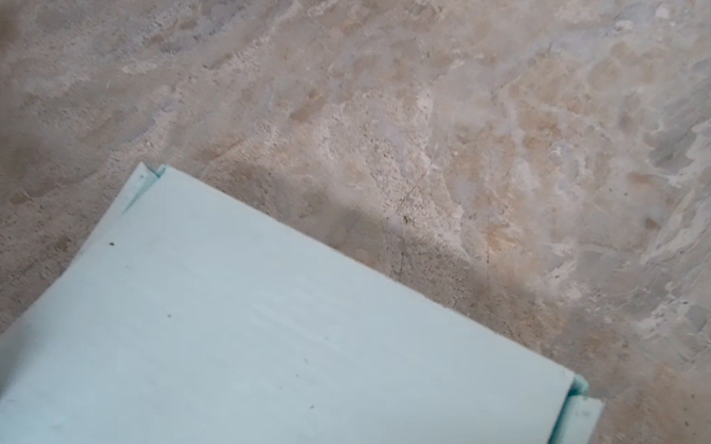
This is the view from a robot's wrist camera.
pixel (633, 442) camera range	0.135 m
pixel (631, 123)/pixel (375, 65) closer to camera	Pixel (631, 123)
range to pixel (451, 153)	0.198 m
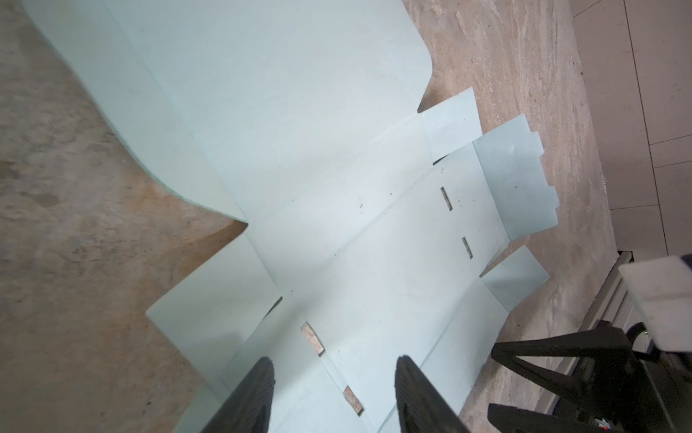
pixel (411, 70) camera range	0.187 m
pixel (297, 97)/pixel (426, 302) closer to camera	Pixel (297, 97)
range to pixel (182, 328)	0.089 m
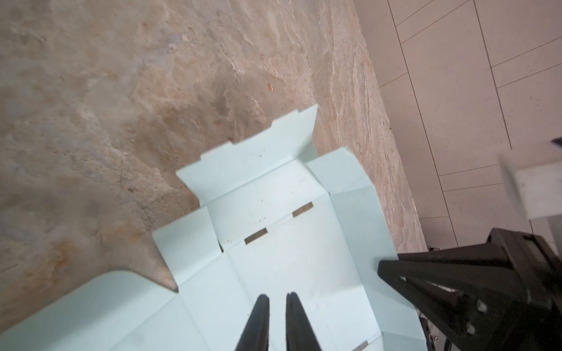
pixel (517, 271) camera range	0.129 m
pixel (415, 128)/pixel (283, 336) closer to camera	Pixel (283, 336)
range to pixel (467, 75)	0.433 m
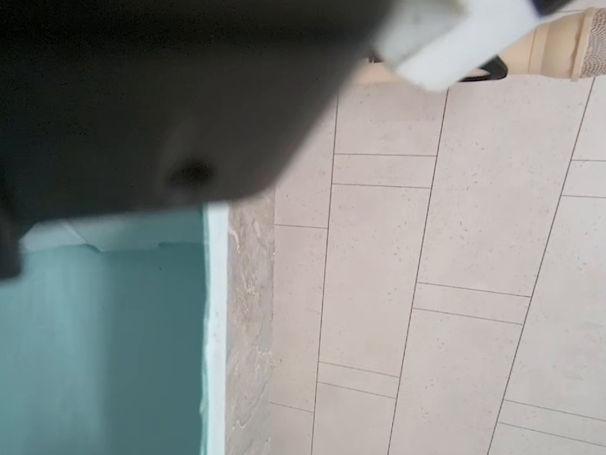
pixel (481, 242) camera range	0.629 m
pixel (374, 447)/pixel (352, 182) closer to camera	Pixel (352, 182)
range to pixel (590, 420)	0.680 m
